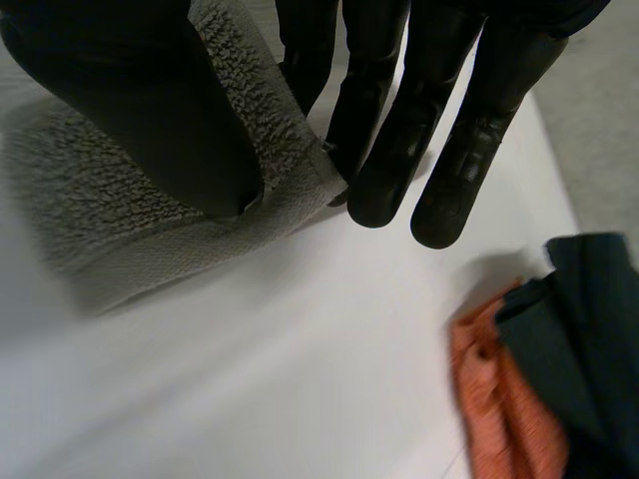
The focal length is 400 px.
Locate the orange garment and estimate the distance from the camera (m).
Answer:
(498, 400), 0.283 m

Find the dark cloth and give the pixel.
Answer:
(588,339)

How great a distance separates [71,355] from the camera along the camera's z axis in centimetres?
15.7

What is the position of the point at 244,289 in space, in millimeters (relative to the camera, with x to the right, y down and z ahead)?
(-38, 29, 211)

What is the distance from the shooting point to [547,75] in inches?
22.69

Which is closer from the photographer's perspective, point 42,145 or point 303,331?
point 42,145

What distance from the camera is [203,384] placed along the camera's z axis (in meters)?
0.187

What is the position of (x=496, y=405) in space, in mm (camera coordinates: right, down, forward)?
(131, 123, 283)

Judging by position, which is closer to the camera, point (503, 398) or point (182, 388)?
point (182, 388)

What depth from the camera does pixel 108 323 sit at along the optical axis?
0.546ft

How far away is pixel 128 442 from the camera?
16.4cm

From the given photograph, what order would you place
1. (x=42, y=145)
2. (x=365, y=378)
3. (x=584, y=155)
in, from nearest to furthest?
1. (x=42, y=145)
2. (x=365, y=378)
3. (x=584, y=155)

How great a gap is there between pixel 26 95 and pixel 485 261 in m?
0.370

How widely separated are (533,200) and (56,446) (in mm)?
536

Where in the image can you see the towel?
(129, 211)

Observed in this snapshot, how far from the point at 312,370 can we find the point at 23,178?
6.69 inches

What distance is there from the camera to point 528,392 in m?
0.268

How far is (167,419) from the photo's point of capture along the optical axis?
175mm

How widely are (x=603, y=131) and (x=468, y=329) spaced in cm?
43.9

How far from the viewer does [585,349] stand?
0.245m
